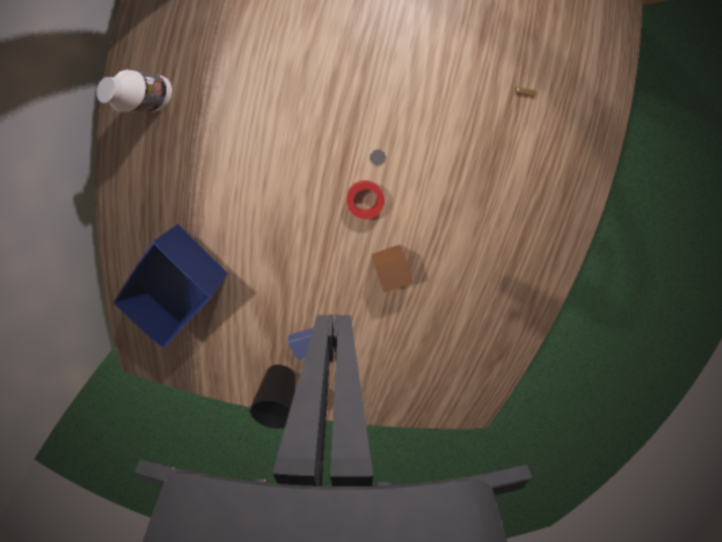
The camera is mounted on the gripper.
- how far between the bottle at (134,91) and point (480,0)
- Approx. 463 millimeters.
- Let me know the depth of the cup at (278,390).
- Approx. 481 millimeters.
- Tell me the distance from the viewpoint to the bin at (168,286).
- Approx. 467 millimeters.
- Give the 3D distance separating the cup at (278,390) and the coin at (377,156).
- Approx. 385 millimeters.
